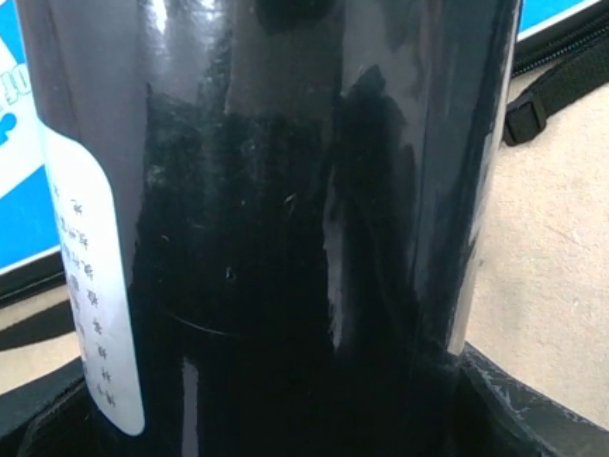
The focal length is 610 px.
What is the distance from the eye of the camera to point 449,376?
90 mm

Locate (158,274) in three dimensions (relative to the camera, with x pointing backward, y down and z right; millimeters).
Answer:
(-69, 5, -16)

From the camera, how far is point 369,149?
0.063 m

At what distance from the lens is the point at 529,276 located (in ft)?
0.839

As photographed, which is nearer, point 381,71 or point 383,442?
point 381,71

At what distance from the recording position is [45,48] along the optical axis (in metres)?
0.066

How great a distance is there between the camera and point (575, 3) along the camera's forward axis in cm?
24.7

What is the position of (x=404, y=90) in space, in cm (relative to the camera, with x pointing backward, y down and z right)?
(-6.2, -1.4, 1.0)

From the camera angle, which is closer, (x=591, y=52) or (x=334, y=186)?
(x=334, y=186)

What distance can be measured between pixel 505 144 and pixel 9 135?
27.6 centimetres

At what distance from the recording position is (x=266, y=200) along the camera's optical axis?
6.3cm

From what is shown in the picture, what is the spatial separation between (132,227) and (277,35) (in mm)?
27

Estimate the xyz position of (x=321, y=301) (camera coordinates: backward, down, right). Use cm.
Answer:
(-6.9, 0.8, 0.2)

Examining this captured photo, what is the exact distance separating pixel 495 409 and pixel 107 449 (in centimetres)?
6.2

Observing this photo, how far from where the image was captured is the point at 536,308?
253 millimetres

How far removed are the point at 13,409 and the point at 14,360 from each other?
289 millimetres

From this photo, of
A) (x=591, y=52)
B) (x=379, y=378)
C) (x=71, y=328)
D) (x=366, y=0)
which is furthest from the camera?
(x=71, y=328)

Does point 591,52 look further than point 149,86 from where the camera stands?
Yes

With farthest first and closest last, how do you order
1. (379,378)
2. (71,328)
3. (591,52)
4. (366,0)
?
(71,328)
(591,52)
(379,378)
(366,0)

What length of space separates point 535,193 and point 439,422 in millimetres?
190

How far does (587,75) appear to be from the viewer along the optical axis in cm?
25.2

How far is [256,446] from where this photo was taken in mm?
78
